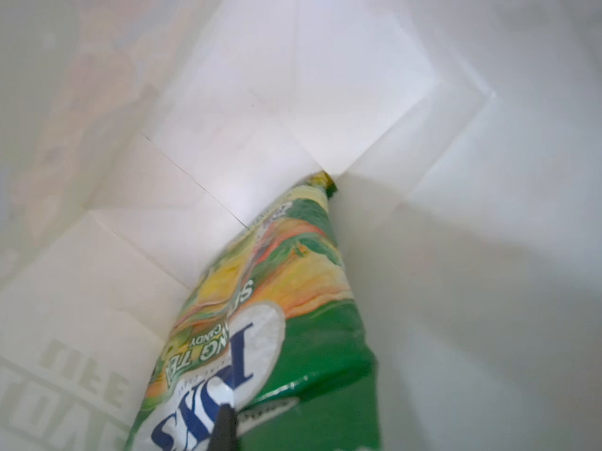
Prompt: If I'm looking through this camera, how far away is the surface at (124, 400)? Measure in millimeters.
Response: 144

Prompt: How much more remote from the camera is the paper bag @ (232, 108) than the green pouch @ (256, 302)? Measure in millimeters.
Response: 66

Prompt: camera to the surface at (49, 324) distance pls
Measure in millimeters.
Response: 130

Prompt: Camera-to-surface at (239, 136) range? Measure in millimeters.
Response: 193

